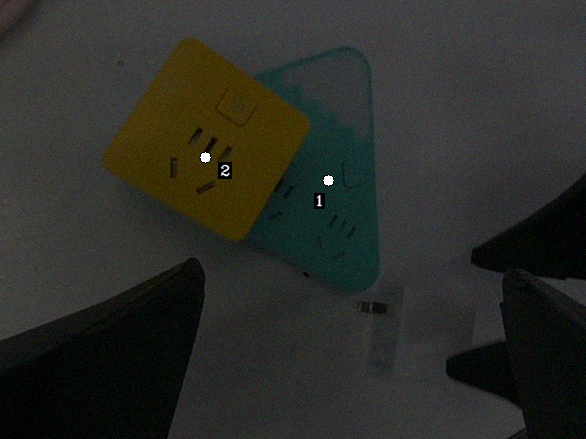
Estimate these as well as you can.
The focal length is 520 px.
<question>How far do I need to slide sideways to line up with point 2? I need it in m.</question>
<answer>left 0.058 m</answer>
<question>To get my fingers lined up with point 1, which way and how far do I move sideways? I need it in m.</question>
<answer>left 0.019 m</answer>
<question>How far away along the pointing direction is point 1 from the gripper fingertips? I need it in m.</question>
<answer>0.109 m</answer>
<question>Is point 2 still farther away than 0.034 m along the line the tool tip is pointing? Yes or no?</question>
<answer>yes</answer>
